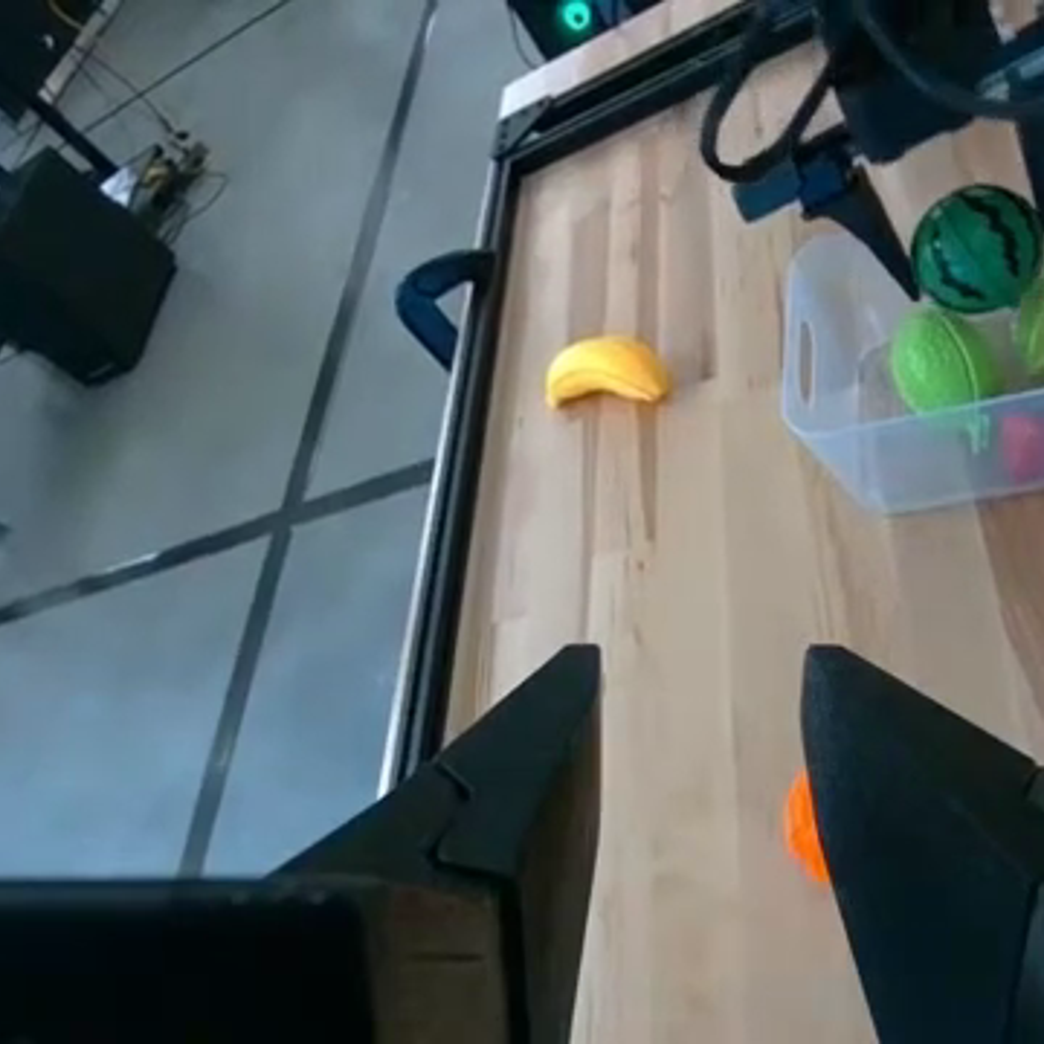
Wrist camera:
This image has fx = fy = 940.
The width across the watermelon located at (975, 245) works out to 0.06 meters.
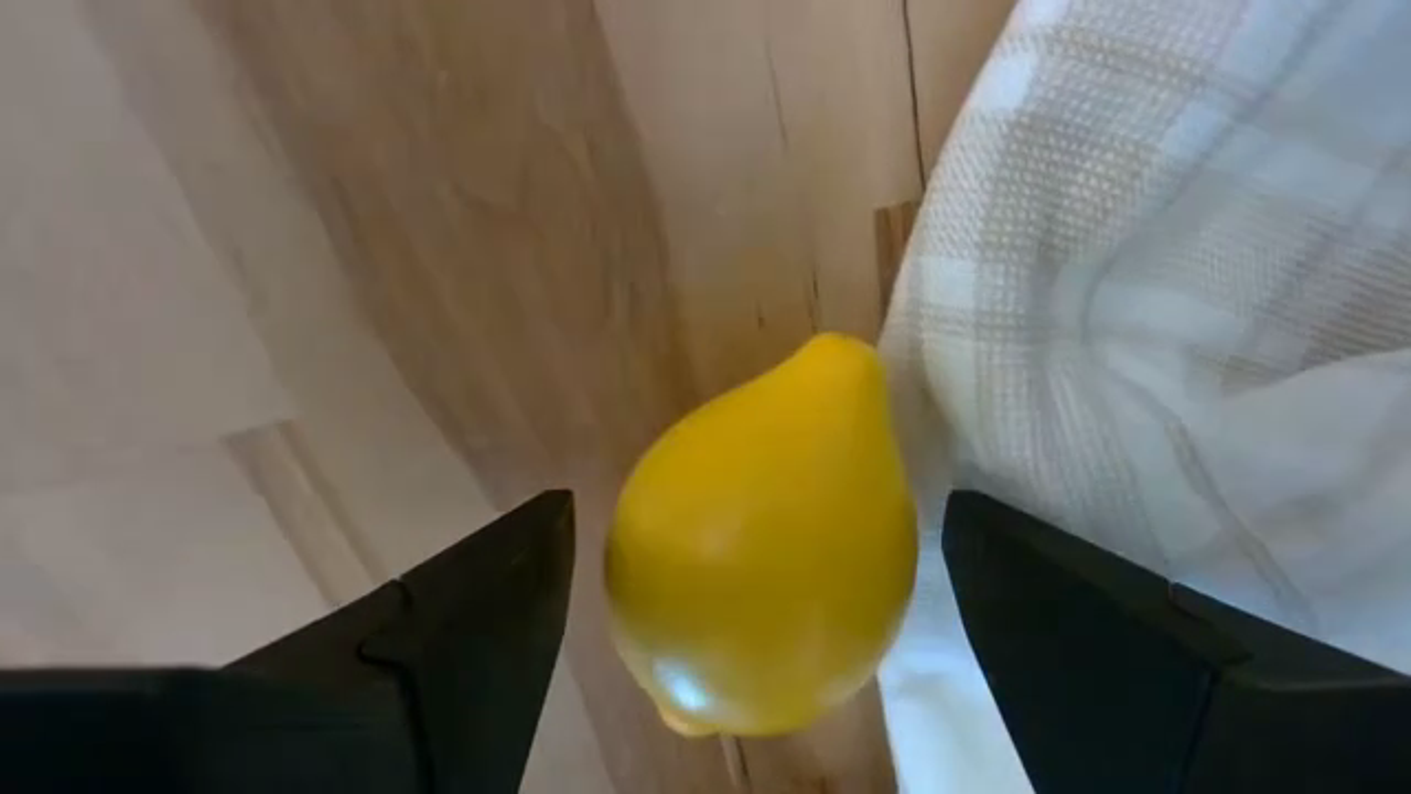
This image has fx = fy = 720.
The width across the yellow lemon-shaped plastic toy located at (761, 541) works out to 0.04 meters.
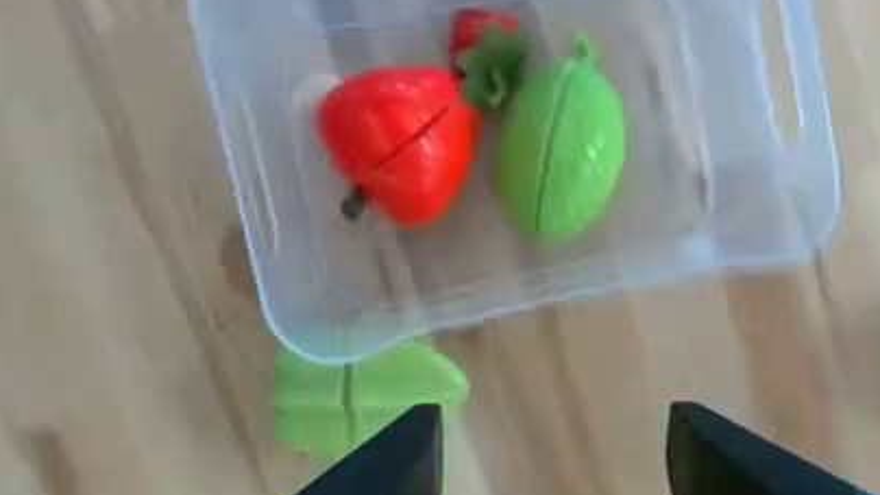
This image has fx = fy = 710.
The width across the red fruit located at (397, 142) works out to 0.06 meters.
